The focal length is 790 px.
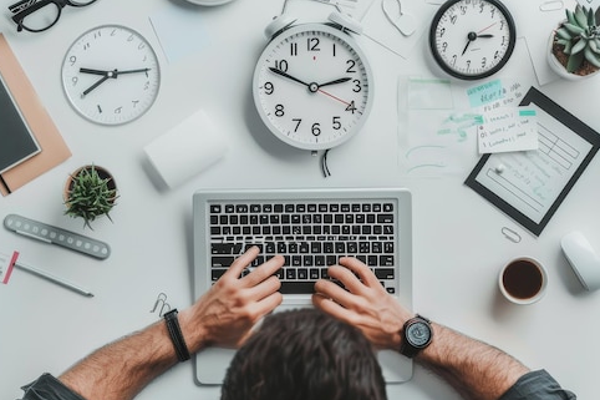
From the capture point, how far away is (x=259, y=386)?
102 centimetres

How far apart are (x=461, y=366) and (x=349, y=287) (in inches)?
9.7

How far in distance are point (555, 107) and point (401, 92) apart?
29 centimetres

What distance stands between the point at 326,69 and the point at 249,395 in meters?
0.65

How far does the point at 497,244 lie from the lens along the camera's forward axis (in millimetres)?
1459

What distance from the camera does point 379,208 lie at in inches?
56.0

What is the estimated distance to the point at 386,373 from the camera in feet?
4.69

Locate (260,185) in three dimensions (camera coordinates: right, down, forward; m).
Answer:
(-0.07, -0.03, 1.47)

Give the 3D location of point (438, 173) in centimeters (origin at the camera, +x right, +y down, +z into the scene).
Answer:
(26, -5, 146)

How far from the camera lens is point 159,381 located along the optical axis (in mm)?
1443

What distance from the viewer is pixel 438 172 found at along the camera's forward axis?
4.79ft

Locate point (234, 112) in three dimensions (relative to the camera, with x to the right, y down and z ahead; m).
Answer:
(-0.12, -0.16, 1.47)

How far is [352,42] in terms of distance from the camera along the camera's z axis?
1416 mm

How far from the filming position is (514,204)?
1.45 m

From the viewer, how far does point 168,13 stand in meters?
1.47

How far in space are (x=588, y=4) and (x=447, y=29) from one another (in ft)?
0.89

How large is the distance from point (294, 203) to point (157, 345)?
36cm

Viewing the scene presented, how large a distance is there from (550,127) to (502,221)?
0.64 ft
